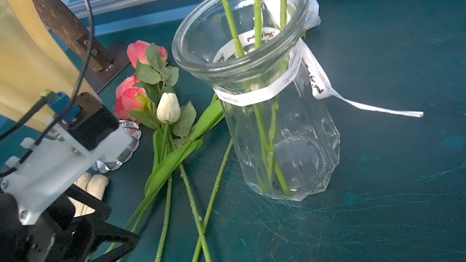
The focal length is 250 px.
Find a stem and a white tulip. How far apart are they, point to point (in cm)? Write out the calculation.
Stem: pixel (197, 252), depth ≈ 28.0 cm
White tulip: pixel (167, 110), depth ≈ 37.7 cm
Gap across the image ≈ 17.6 cm
Depth gap = 37.7 − 28.0 = 9.7 cm
Distance = √(gap across the image² + depth gap²) = √(17.6² + 9.7²) = 20.1 cm
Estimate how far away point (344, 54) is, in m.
0.38
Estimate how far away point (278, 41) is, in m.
0.14
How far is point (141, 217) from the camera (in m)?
0.33
